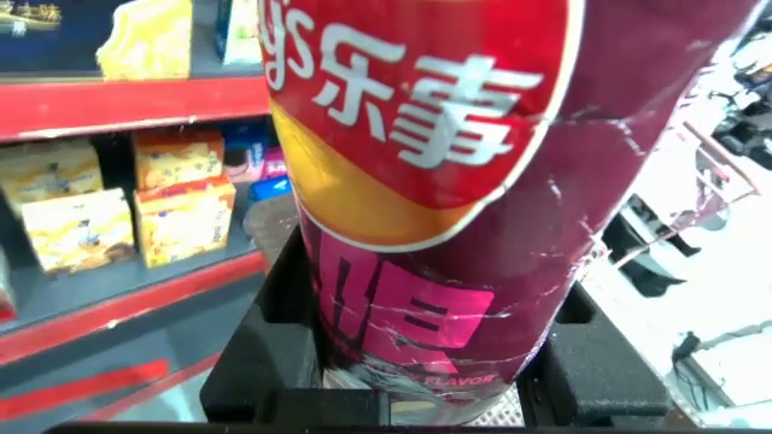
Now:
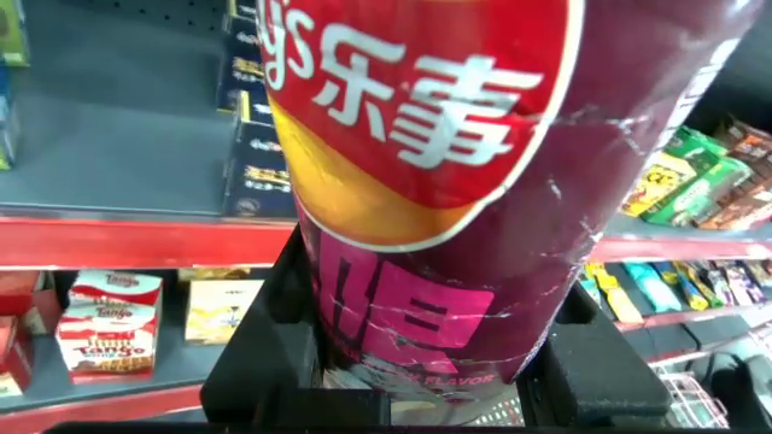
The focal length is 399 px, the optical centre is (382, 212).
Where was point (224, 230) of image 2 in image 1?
out of view
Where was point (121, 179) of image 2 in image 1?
out of view
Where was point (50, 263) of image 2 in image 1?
out of view
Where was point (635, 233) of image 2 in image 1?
hidden
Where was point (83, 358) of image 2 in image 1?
out of view
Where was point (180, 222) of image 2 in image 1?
out of view
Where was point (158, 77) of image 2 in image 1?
out of view
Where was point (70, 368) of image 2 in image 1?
out of view
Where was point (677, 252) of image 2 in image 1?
hidden
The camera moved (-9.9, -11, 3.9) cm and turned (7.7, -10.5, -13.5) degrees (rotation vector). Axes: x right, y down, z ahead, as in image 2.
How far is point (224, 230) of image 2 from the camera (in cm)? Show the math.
In image 1: out of view, so can't triangulate
Estimated depth ≈ 34.0 cm
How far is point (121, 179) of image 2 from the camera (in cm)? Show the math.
In image 1: out of view, so can't triangulate
Estimated depth ≈ 32.1 cm
